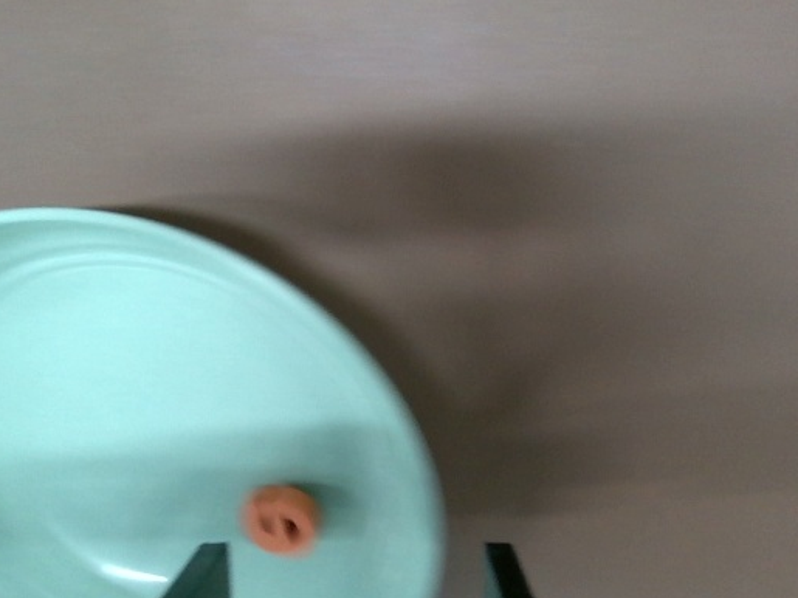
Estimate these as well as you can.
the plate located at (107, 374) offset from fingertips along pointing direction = 2.5 centimetres
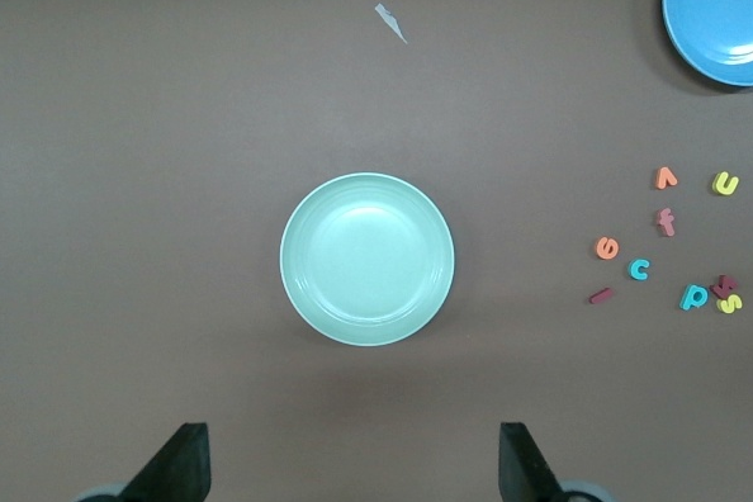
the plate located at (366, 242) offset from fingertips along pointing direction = 41.2 centimetres
